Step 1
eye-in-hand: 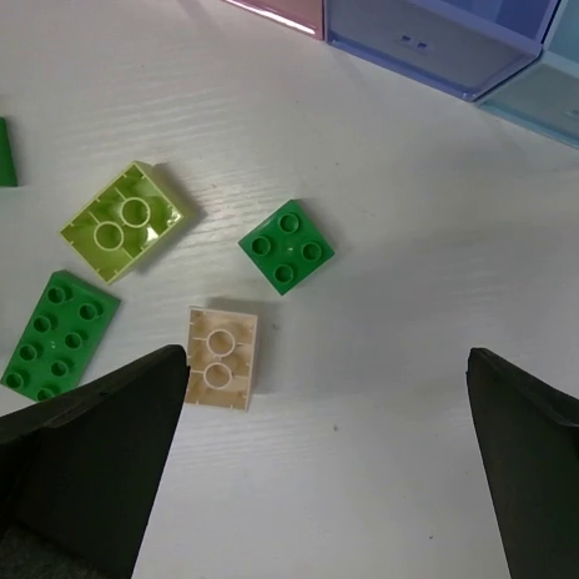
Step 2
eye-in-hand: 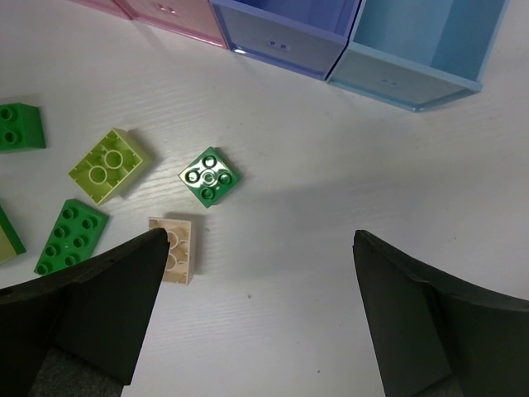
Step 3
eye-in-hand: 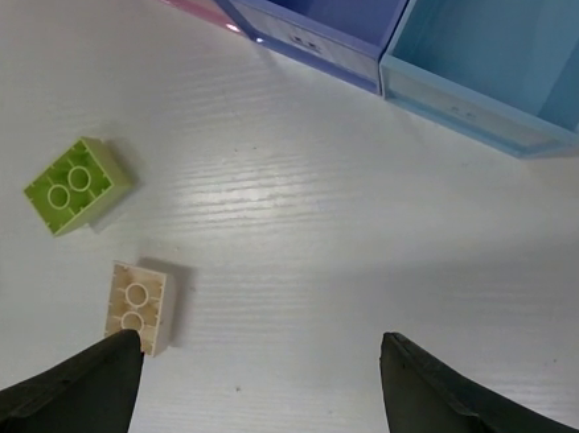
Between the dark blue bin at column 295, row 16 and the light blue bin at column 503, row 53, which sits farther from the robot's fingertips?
the light blue bin
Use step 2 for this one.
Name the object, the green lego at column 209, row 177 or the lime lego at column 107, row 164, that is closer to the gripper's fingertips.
the green lego
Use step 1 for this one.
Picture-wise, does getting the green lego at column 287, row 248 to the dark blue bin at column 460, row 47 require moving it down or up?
up
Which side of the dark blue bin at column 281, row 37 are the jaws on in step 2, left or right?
left
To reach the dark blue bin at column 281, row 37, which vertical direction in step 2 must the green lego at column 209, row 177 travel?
up
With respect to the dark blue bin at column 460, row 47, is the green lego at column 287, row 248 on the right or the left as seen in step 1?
left
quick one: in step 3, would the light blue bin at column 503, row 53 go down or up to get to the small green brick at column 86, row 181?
down
